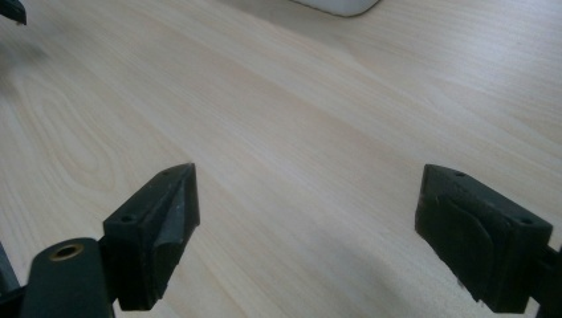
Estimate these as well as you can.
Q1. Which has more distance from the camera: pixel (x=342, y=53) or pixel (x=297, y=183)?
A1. pixel (x=342, y=53)

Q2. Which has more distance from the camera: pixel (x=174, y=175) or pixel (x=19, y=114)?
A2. pixel (x=19, y=114)

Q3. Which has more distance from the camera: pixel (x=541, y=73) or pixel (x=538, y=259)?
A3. pixel (x=541, y=73)

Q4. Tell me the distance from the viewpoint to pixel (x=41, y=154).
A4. 8.0 inches

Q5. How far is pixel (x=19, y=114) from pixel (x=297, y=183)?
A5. 9.3 inches

